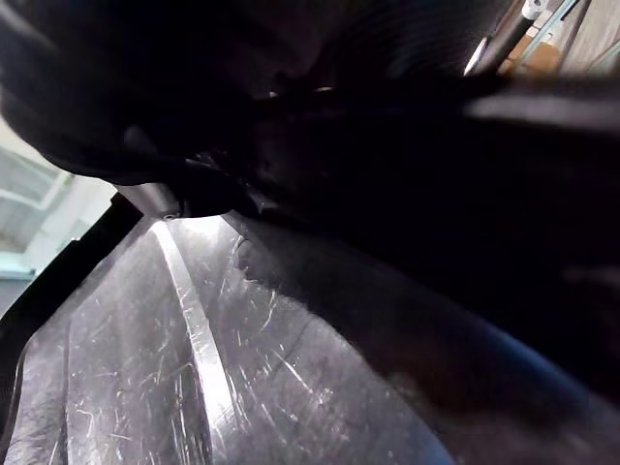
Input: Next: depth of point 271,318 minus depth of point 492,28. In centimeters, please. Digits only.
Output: 2.9
